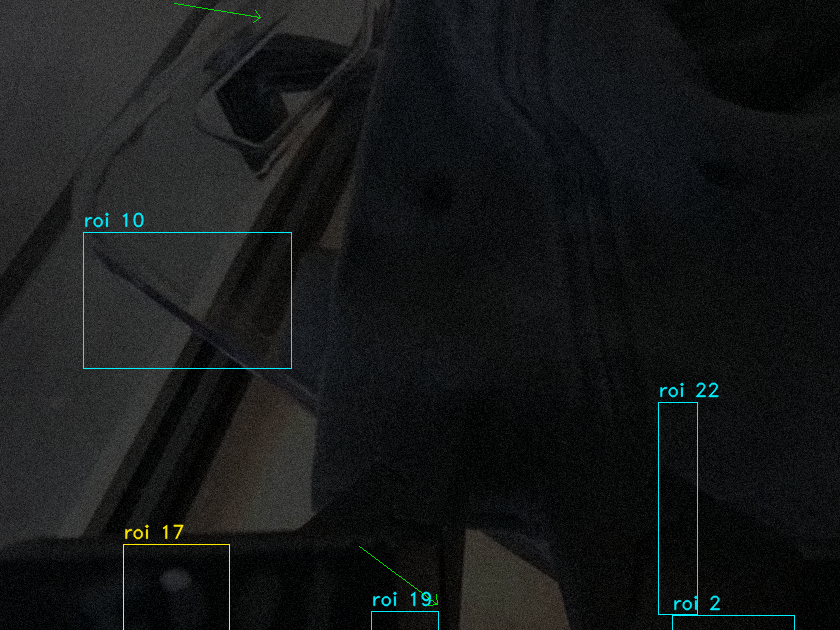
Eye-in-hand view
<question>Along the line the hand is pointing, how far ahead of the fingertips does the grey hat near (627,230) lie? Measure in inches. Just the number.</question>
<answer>0.4</answer>
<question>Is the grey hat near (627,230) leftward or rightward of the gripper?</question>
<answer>right</answer>
